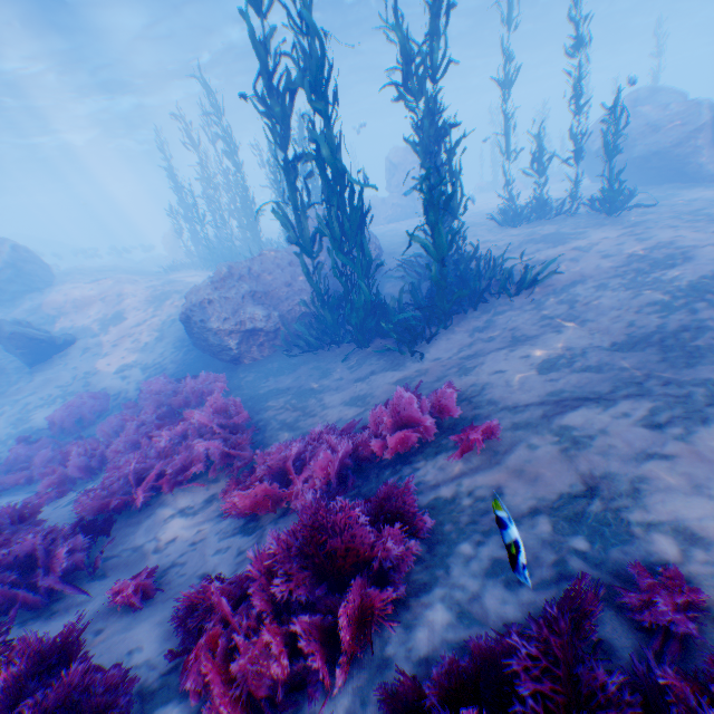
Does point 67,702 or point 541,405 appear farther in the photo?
point 541,405

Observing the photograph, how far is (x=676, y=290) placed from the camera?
5078 mm

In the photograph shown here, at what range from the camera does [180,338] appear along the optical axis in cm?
1172

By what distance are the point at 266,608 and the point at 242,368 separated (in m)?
7.72

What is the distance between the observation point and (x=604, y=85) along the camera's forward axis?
6819cm

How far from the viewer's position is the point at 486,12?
2692cm

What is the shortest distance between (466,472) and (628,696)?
2.04m

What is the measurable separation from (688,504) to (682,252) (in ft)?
19.6

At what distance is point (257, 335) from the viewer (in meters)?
9.60

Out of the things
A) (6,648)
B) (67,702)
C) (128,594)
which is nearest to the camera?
(67,702)

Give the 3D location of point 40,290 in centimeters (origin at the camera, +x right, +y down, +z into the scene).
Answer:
(-1517, -318, 1712)

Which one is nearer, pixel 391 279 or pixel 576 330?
pixel 576 330

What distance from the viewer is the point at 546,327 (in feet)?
18.1

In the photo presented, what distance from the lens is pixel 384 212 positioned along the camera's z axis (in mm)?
23391

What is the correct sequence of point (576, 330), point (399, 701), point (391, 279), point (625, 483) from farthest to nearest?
point (391, 279), point (576, 330), point (625, 483), point (399, 701)

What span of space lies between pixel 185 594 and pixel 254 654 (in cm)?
82

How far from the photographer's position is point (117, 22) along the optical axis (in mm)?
18766

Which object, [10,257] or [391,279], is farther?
[10,257]

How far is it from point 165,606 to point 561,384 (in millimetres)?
4384

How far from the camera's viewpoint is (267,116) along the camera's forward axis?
690cm

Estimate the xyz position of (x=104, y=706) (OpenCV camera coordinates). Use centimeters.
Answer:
(-122, 168, 172)

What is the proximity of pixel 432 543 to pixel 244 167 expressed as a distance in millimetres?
84471

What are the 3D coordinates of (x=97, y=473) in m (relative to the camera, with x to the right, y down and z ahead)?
(-4.78, 2.15, 6.58)
